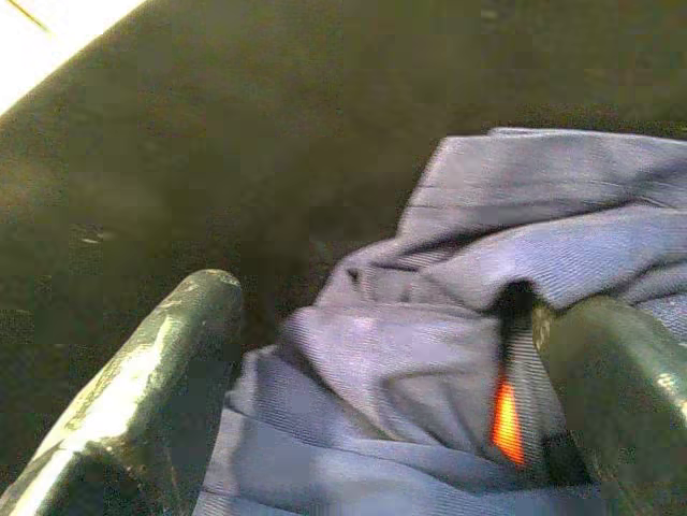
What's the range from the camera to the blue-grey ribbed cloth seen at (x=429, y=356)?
The camera is 11 centimeters from the blue-grey ribbed cloth seen at (x=429, y=356).
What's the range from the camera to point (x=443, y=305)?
The camera is 11 centimeters from point (x=443, y=305).
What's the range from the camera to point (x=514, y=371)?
The camera is 11 centimeters from point (x=514, y=371).
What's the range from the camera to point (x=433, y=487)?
The camera is 10 centimeters from point (x=433, y=487).
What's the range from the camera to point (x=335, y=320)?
The camera is 12 centimeters from point (x=335, y=320).
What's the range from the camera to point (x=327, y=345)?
The camera is 11 centimeters from point (x=327, y=345).
